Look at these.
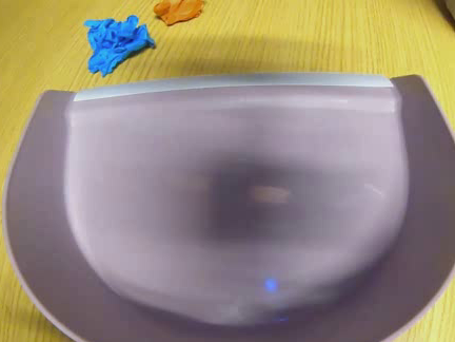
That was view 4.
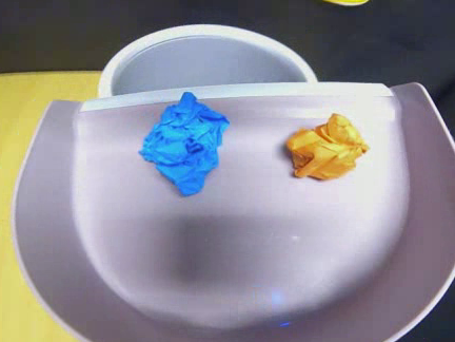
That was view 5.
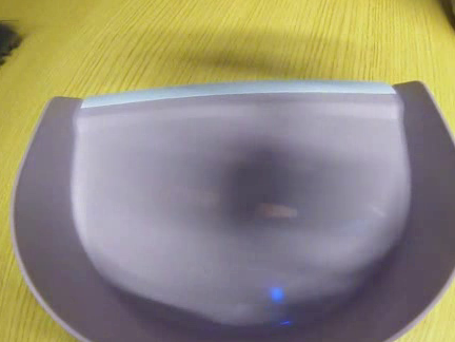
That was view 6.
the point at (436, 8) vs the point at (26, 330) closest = point at (26, 330)
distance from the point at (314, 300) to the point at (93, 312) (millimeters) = 95
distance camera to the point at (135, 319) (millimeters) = 128
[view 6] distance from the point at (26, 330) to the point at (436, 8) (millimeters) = 397
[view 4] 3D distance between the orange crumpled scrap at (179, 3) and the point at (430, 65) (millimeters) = 182
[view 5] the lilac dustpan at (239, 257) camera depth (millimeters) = 149
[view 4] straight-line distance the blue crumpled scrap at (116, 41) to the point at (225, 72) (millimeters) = 78
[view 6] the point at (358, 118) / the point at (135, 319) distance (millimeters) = 150
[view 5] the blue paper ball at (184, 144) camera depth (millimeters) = 158
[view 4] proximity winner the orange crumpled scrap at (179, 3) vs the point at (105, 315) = point at (105, 315)
